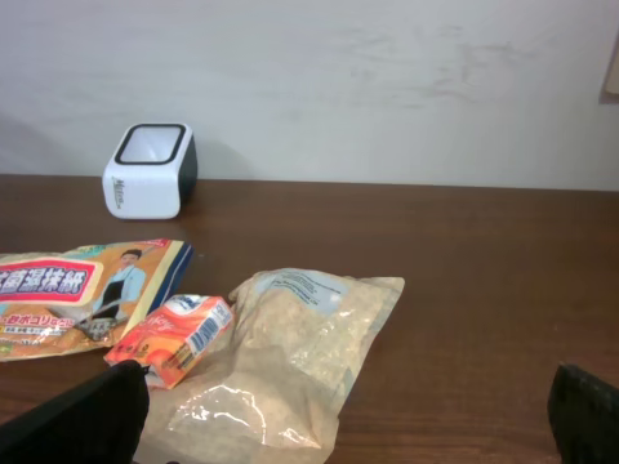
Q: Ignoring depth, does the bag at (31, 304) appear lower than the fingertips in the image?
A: No.
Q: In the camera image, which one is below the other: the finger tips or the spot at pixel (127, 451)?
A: The spot at pixel (127, 451).
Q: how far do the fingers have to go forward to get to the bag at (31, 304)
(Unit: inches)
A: About 7.8 in.
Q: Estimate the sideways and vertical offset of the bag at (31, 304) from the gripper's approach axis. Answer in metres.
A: 0.250 m left and 0.118 m down.
